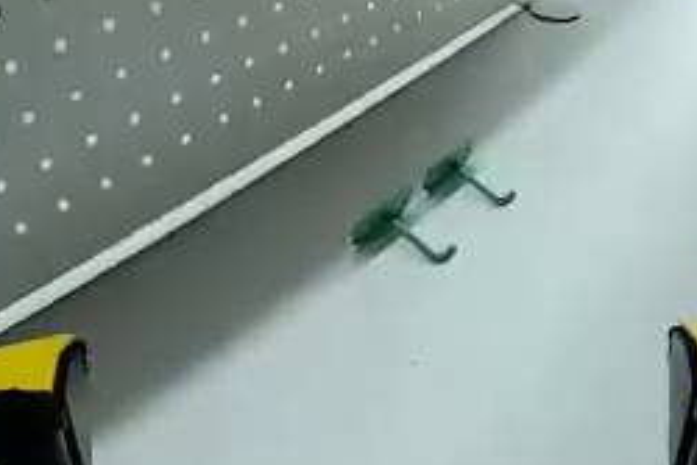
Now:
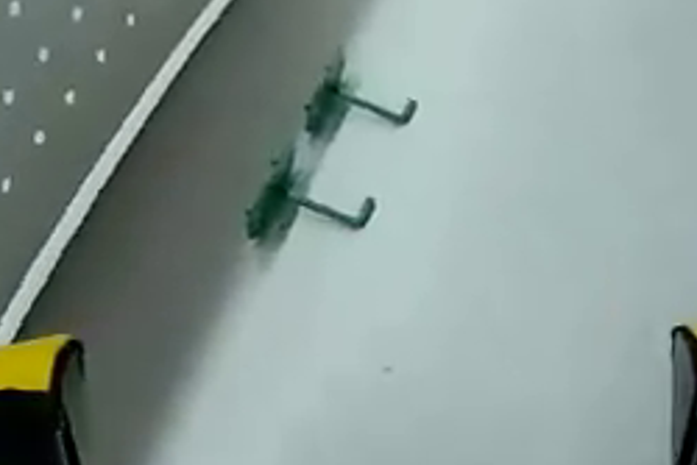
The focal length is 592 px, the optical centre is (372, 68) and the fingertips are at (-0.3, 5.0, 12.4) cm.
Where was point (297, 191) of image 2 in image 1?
[402, 224]
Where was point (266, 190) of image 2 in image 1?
[376, 214]
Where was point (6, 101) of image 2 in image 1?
[173, 101]
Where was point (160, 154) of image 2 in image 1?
[297, 177]
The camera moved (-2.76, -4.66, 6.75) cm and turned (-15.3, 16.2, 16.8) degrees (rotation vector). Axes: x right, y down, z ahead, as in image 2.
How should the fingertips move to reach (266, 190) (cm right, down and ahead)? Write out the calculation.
Match in image 1: (376, 214)
Lens distortion: small
With the camera's turn undone = (376, 214) rotated by (15.3, -16.2, -16.8) degrees = (228, 74)
Shift in y = 74 − 190 = -116 px
Pixels from centre = 74 − 68 = 6 px
Depth = (focal length × move down − pixels from centre × move ahead) / shift = (592 × (-4.66) − 6 × 6.75) / (-116) = (-2758.72 − 40.5) / (-116) = -2799.22 / (-116) = 24.1 cm
Right of the camera ≈ -4.5 cm
Down from the camera ≈ 5.1 cm
Offset = (right, down, depth) − fingertips = (-4.5, 5.1, 24.1) − (-0.3, 5.0, 12.4) = (-4.2, 0.1, 11.7) cm
Between the fingers? no
